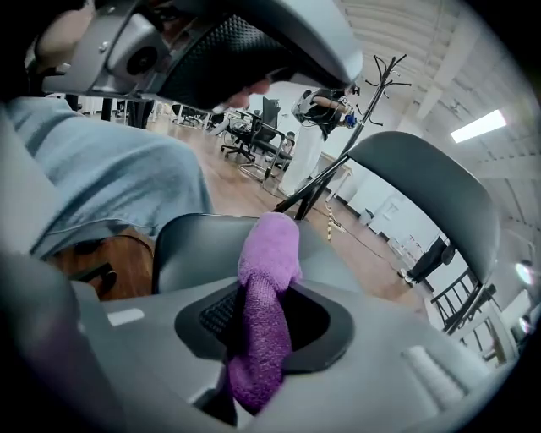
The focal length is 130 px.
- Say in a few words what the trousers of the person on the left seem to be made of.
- Blue denim
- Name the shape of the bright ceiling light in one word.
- Rectangular
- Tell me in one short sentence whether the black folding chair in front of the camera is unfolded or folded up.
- The chair is unfolded.
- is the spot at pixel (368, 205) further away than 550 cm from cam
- No.
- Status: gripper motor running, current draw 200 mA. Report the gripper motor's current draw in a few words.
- 200 mA
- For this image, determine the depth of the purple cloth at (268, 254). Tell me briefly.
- The purple cloth at (268, 254) appears at a camera distance of 9.2 cm.
